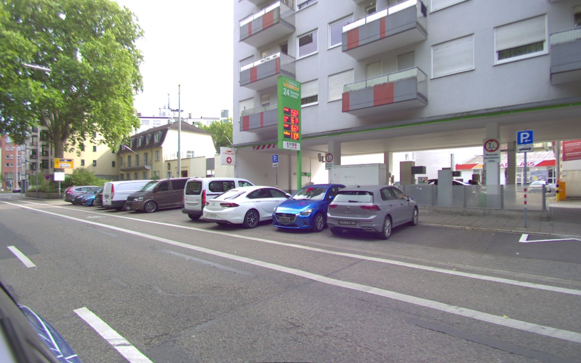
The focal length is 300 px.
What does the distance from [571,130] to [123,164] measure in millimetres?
63217

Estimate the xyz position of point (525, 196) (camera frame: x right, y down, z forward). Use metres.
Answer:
(7.18, 0.46, 9.06)

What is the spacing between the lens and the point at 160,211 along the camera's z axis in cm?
1850

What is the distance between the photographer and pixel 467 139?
56.5 feet

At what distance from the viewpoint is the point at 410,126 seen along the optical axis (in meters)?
13.6

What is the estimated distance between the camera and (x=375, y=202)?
8113 millimetres

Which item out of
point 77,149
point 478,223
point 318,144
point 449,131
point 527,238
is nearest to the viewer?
point 527,238

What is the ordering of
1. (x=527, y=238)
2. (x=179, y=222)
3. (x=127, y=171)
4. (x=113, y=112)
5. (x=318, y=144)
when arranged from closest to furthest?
(x=527, y=238), (x=179, y=222), (x=318, y=144), (x=113, y=112), (x=127, y=171)

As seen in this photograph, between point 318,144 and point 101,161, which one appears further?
point 101,161

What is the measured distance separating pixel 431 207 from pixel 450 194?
0.89 metres

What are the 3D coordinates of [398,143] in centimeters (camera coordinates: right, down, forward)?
(700, -222, 1882)

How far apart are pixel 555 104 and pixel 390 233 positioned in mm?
7354

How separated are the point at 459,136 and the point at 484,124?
3.41 metres

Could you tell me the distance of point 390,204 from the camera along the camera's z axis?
8.54m

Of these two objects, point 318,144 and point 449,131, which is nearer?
point 449,131

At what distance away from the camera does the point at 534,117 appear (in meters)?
11.7

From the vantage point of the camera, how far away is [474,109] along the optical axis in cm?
1139

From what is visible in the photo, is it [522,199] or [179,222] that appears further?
[179,222]

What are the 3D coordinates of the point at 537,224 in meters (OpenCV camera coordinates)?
(8.26, 1.39, 9.92)

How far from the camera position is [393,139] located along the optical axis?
55.9 feet

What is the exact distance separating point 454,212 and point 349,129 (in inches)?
231

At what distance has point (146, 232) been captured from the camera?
401 inches

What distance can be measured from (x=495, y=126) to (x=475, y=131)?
2.60 meters
